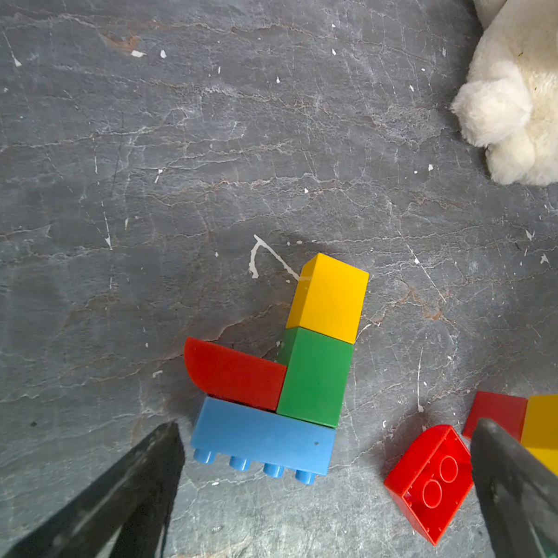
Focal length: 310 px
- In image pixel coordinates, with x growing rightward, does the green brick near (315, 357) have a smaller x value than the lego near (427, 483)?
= yes
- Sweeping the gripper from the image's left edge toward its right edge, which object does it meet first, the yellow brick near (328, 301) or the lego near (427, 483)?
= the yellow brick
